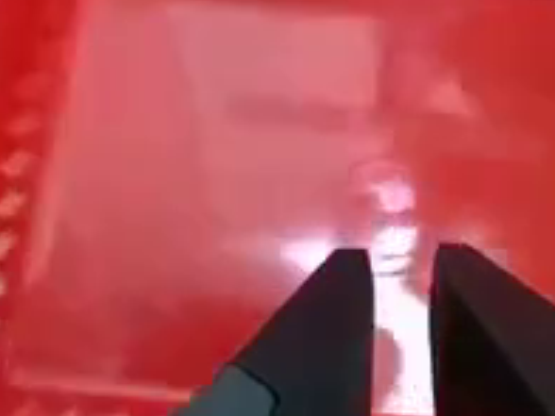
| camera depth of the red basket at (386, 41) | 17.9 centimeters |
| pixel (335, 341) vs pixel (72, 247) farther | pixel (72, 247) |
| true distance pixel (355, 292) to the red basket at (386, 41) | 9.8 centimeters |
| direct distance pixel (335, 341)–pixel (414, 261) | 9.4 centimeters |
